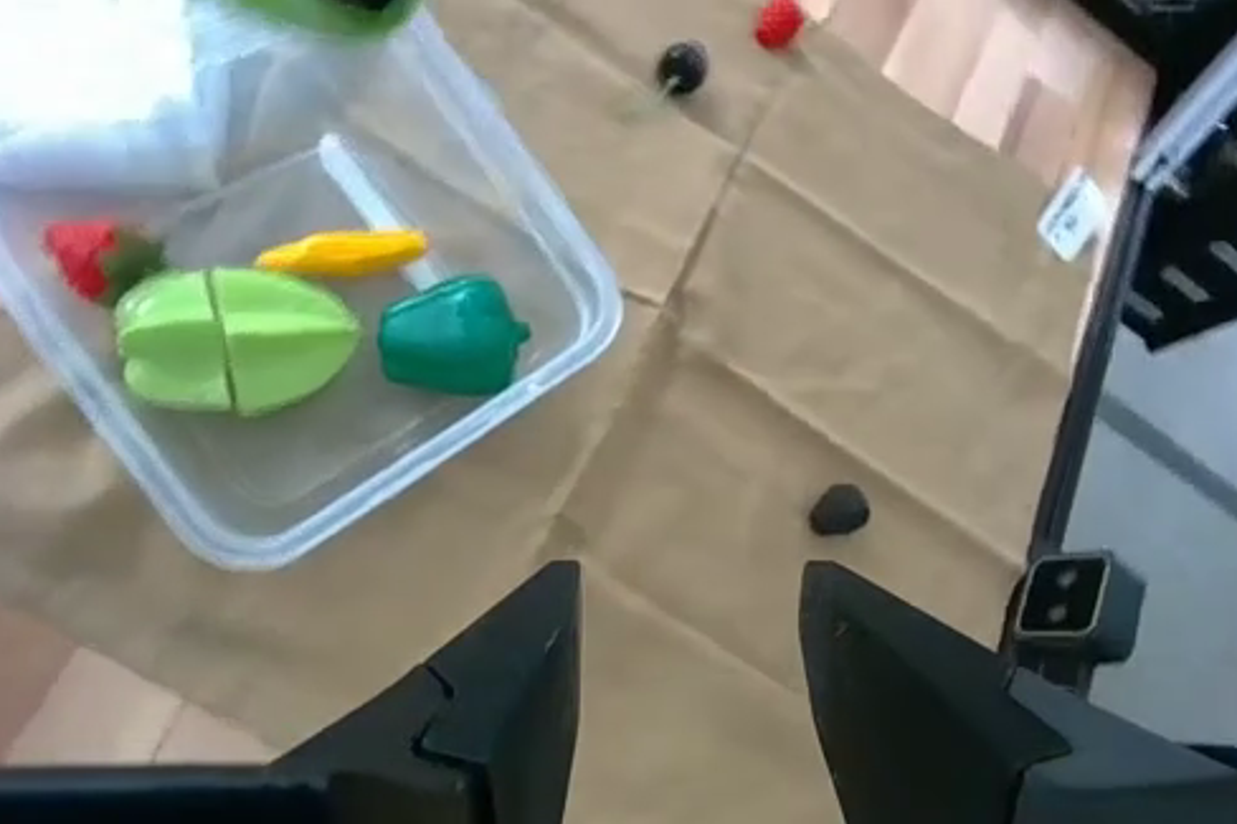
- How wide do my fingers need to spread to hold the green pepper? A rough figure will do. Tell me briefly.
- Around 6cm across.
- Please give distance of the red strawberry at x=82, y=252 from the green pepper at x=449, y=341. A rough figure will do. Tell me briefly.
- Around 13cm, point to point.
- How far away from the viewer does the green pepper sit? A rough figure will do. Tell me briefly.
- 31cm, roughly.
